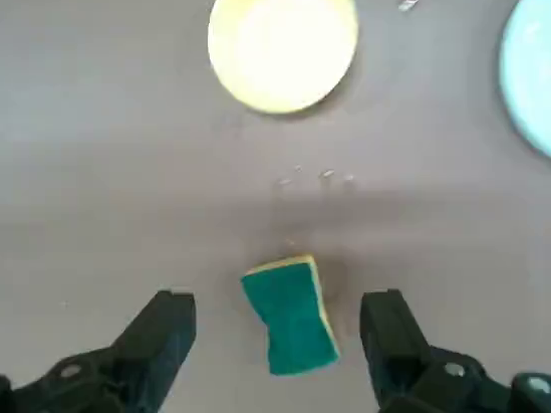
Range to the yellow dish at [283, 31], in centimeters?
Measured from the camera, the yellow dish at [283, 31] is 34.6 centimeters away.

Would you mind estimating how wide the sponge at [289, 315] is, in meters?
To fit around the sponge at [289, 315], the fingers should spread 0.058 meters.

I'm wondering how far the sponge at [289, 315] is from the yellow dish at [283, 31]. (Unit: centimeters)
The straight-line distance between the yellow dish at [283, 31] and the sponge at [289, 315] is 25.8 centimeters.

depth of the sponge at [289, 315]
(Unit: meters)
The distance between the lens and the sponge at [289, 315] is 0.358 meters.

